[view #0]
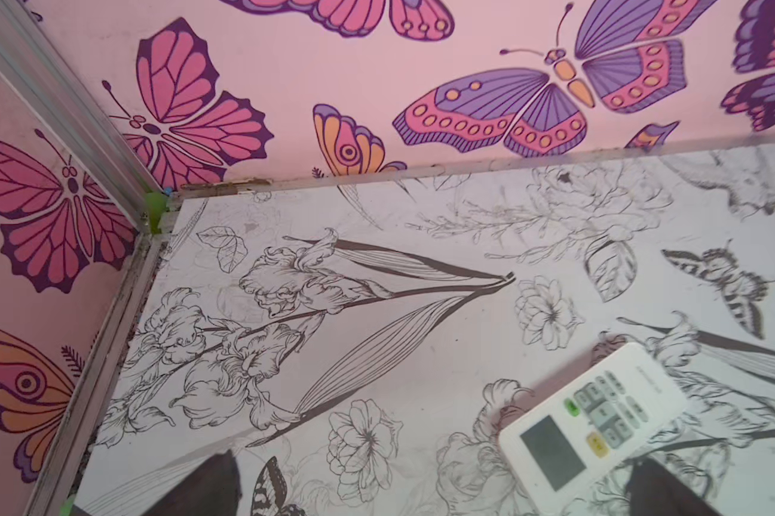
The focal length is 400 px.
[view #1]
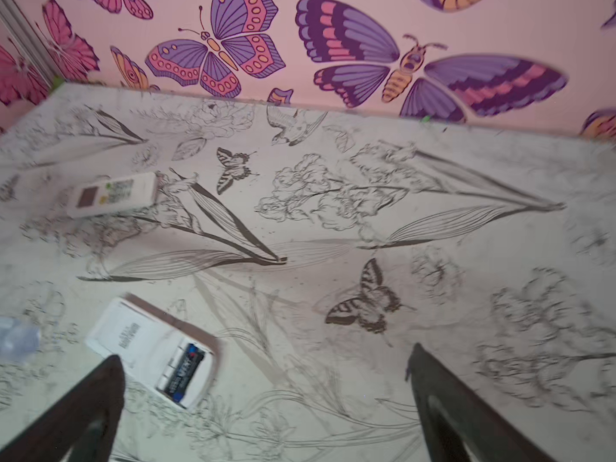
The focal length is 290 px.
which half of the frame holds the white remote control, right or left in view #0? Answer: right
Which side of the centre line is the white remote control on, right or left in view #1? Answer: left
